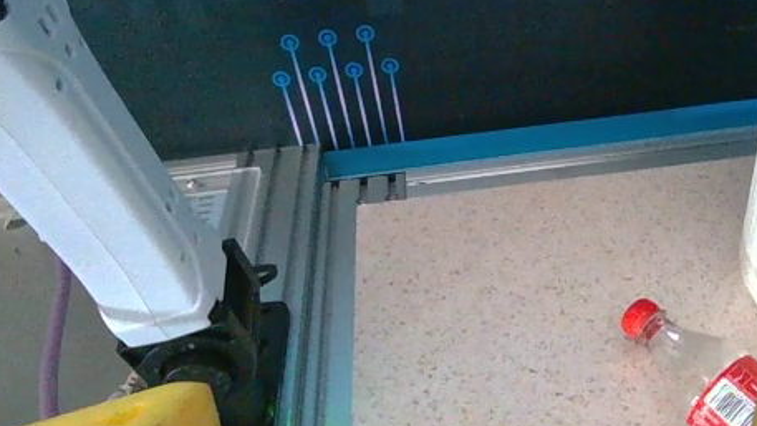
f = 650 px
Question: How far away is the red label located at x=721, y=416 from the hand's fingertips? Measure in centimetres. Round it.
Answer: roughly 35 centimetres

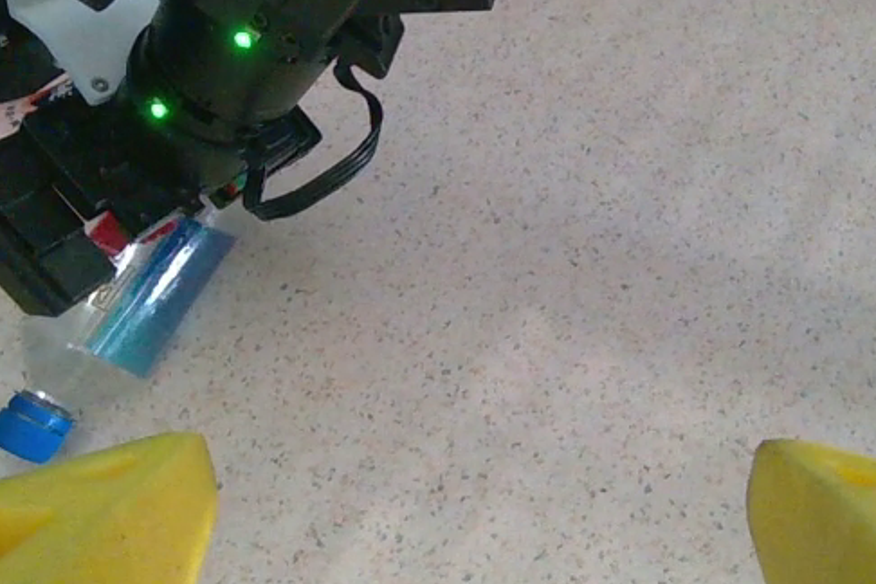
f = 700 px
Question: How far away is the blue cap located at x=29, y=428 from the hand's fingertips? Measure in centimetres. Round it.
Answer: roughly 30 centimetres

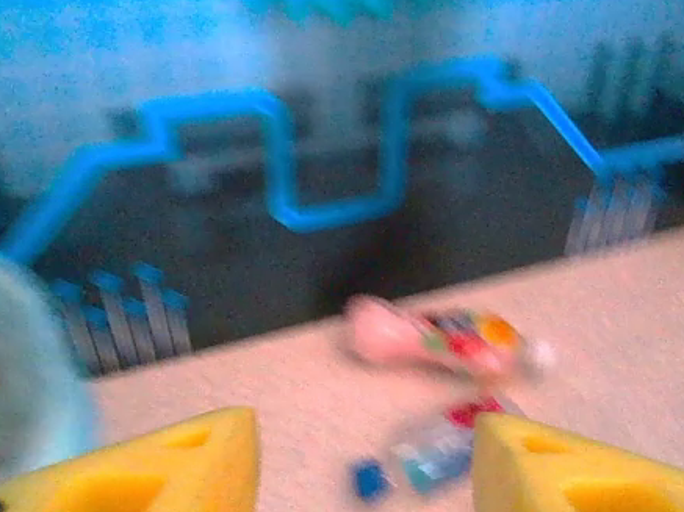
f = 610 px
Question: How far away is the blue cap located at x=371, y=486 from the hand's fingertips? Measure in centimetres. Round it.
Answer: roughly 45 centimetres

